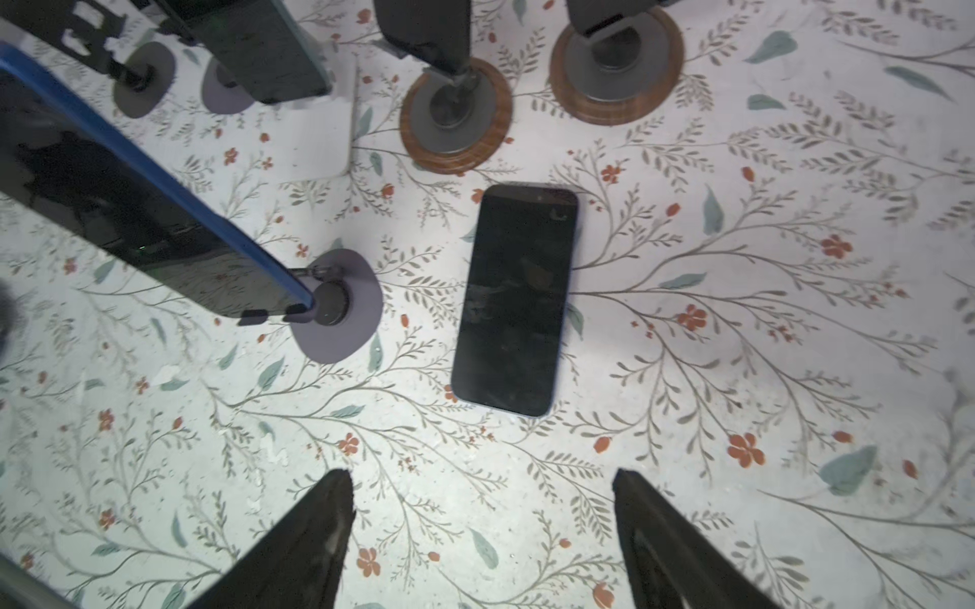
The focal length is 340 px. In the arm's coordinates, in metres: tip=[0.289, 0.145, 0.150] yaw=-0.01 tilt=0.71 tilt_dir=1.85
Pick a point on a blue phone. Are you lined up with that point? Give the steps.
Blue phone: at (191, 255)
Going straight down, the gripper lands at: (530, 422)
Error right in the picture ~ -0.150 m
Error up in the picture ~ 0.083 m
Picture right, in the arm's axes = (cos(yaw), sin(yaw)) = (cos(-0.01), sin(-0.01)) = (1.000, -0.010)
Picture up, in the arm's axes = (-sin(yaw), cos(yaw)) = (0.010, 1.000)
Move = error right * picture right + error up * picture up = -0.150 * (1.000, -0.010) + 0.083 * (0.010, 1.000) = (-0.149, 0.085) m
New position = tip + move = (0.289, 0.145) + (-0.149, 0.085) = (0.140, 0.230) m
Distance to move = sqrt((-0.149)**2 + 0.085**2) = 0.172 m
Lined up (within 0.02 m)? 0.172 >= 0.02, so no
